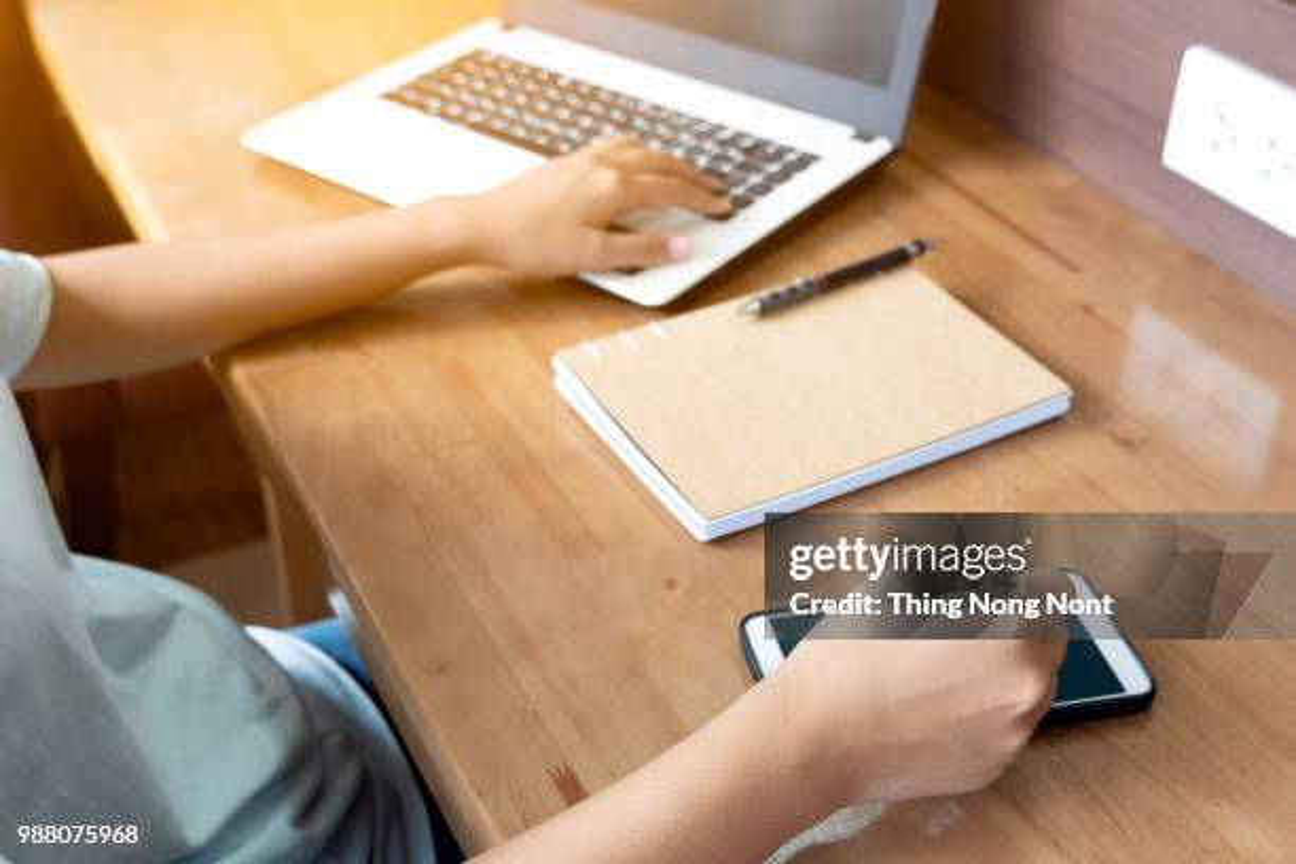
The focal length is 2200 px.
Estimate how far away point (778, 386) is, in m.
0.842
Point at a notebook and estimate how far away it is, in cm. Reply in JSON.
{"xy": [803, 397], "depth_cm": 83.7}
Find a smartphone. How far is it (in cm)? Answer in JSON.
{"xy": [1078, 676], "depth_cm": 73.4}
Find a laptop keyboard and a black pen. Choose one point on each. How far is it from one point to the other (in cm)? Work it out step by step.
Laptop keyboard: pixel (591, 119), depth ≈ 100.3 cm
Black pen: pixel (837, 278), depth ≈ 89.3 cm
Offset across the image ≈ 13.0 cm
Depth offset = 100.3 − 89.3 = 11.0 cm
Straight-line distance = √(offset across the image² + depth offset²) = √(13.0² + 11.0²) = 17.0 cm
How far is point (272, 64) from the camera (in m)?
1.082
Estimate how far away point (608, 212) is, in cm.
91.5
